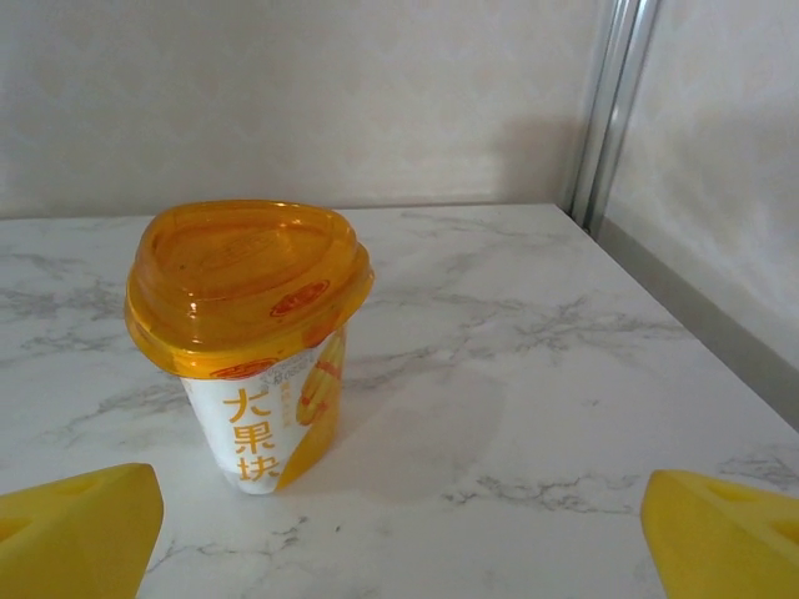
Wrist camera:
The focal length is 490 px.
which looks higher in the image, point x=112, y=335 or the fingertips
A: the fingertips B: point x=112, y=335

B: point x=112, y=335

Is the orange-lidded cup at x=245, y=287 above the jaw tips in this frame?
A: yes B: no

A: yes

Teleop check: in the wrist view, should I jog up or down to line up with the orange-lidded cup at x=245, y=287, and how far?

0.4 cm up

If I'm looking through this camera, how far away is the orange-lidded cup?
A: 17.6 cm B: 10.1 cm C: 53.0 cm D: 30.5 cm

A: 17.6 cm

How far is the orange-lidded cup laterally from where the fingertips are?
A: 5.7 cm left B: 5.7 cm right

A: 5.7 cm left

